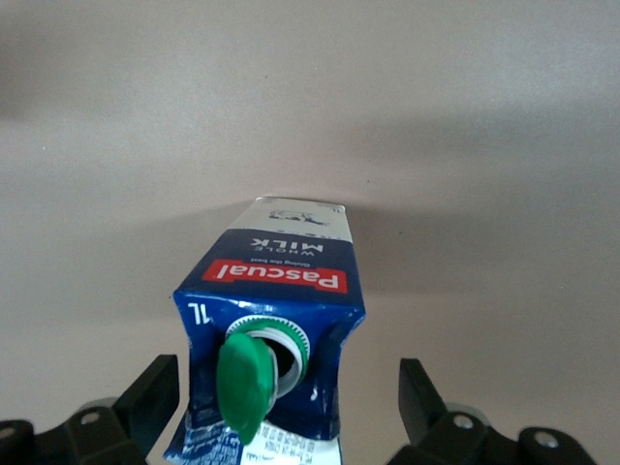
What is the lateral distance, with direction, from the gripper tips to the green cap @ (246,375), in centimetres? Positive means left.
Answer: 1.1
